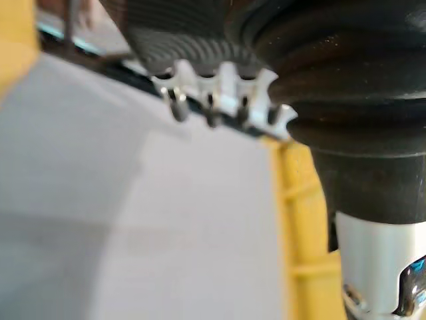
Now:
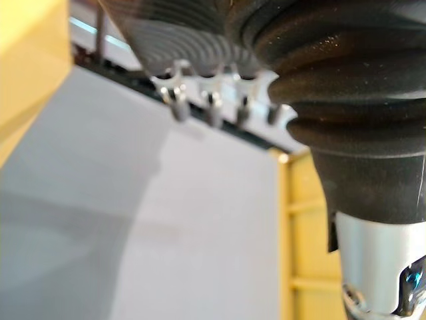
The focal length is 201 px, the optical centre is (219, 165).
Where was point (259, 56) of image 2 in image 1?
on the gripper
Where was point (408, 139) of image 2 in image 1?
on the gripper
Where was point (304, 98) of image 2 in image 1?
on the gripper
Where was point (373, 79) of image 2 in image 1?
on the gripper
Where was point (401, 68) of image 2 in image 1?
on the gripper
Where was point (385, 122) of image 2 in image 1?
on the gripper
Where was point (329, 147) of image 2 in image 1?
on the gripper
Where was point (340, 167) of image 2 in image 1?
on the gripper
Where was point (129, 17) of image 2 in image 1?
on the gripper
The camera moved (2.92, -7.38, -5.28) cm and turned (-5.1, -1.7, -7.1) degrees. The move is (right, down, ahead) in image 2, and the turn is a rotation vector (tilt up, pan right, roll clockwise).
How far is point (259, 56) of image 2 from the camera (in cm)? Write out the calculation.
In image 1: it moves with the camera, so can't triangulate
Depth by eye ≈ 6.8 cm
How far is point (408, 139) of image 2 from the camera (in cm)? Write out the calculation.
In image 1: it moves with the camera, so can't triangulate
Depth by eye ≈ 4.5 cm
